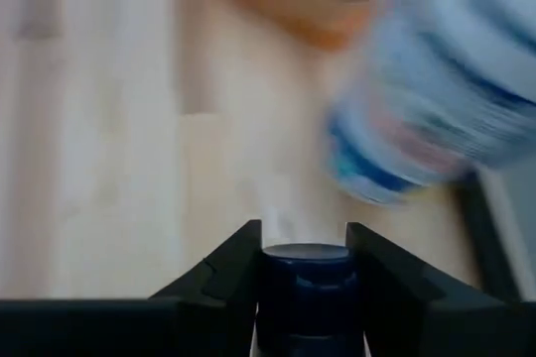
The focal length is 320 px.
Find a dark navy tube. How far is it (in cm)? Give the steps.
Pixel: (304, 283)
Edge pixels: (258, 299), (360, 299)
Size in pixels = 360 - 258 = 102 px
Real size ~ 2.7 cm
Distance = focal length * real size / size in pixels = 320 * 2.7 / 102 = 8.5 cm
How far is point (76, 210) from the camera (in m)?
0.243
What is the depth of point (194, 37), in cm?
29.5
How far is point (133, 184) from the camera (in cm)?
25.2
